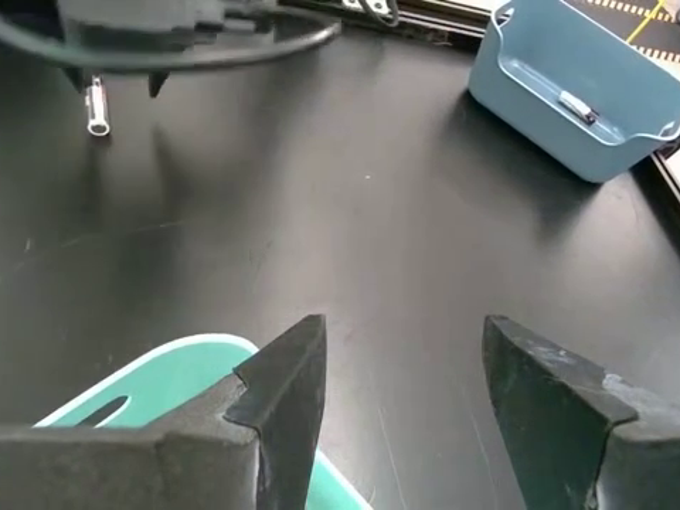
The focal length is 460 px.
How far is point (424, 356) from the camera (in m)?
0.317
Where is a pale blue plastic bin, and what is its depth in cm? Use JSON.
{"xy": [548, 54], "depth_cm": 53.9}
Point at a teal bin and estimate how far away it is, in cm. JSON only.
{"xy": [177, 369], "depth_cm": 20.0}
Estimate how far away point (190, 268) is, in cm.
29.8
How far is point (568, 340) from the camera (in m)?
0.357
